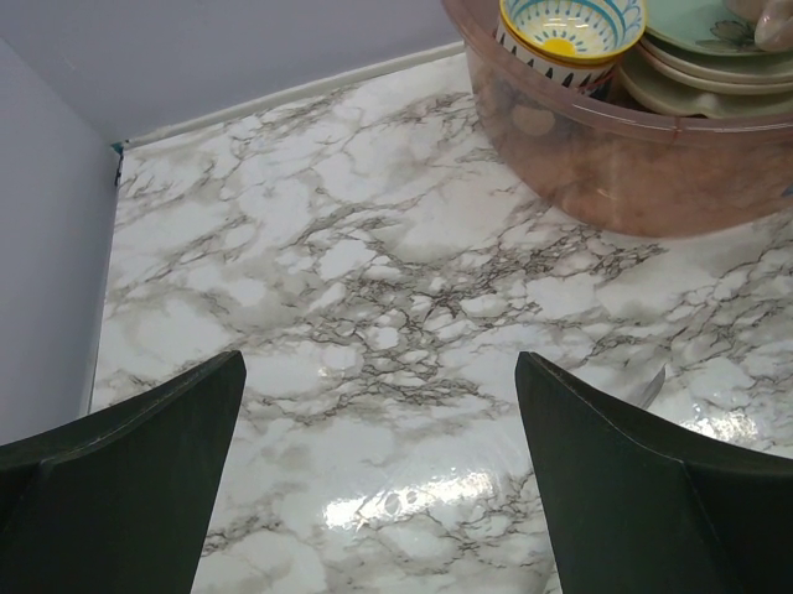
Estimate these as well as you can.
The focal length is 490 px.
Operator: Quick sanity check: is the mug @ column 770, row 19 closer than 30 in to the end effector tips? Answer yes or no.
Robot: Yes.
